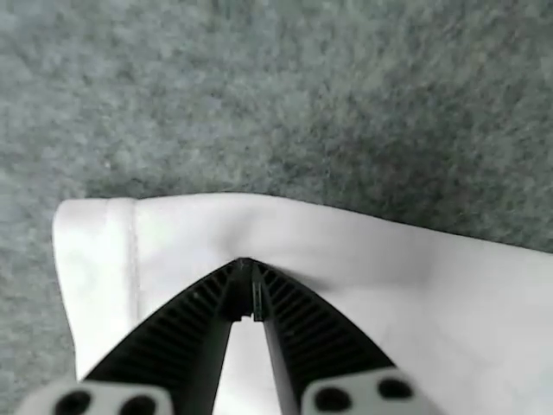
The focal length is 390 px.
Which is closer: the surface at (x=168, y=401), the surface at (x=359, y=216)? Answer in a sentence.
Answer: In the comparison between the surface at (x=168, y=401) and the surface at (x=359, y=216), the closer to the camera is the surface at (x=168, y=401).
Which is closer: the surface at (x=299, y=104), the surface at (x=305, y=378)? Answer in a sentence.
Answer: In the comparison between the surface at (x=299, y=104) and the surface at (x=305, y=378), the closer to the camera is the surface at (x=305, y=378).
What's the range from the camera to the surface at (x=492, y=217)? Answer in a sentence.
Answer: As far as I can tell, the surface at (x=492, y=217) is 137 millimetres from the camera.
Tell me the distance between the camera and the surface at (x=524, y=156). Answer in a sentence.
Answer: The camera is separated from the surface at (x=524, y=156) by 127 millimetres.
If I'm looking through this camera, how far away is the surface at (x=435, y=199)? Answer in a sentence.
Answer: The photo places the surface at (x=435, y=199) at a depth of 135 millimetres.
